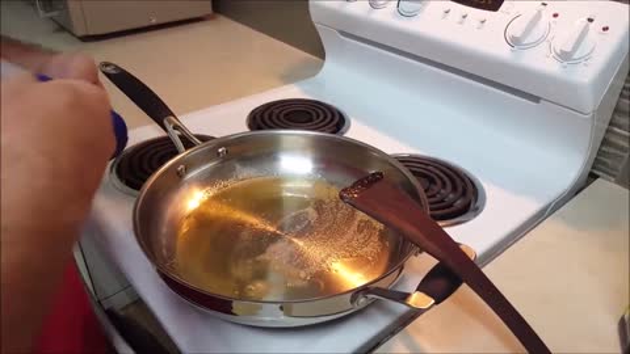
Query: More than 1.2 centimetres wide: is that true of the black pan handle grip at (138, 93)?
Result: yes
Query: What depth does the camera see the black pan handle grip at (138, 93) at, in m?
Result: From the viewpoint of this photo, the black pan handle grip at (138, 93) is 0.980 metres away.
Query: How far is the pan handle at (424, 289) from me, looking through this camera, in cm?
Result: Relative to the camera, the pan handle at (424, 289) sits at a depth of 71.3 centimetres.
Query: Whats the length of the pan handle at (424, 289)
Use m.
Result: At full length, the pan handle at (424, 289) measures close to 0.114 metres.
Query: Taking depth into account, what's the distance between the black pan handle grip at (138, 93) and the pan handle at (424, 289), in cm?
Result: From the black pan handle grip at (138, 93) to the pan handle at (424, 289) it is 45.8 centimetres.
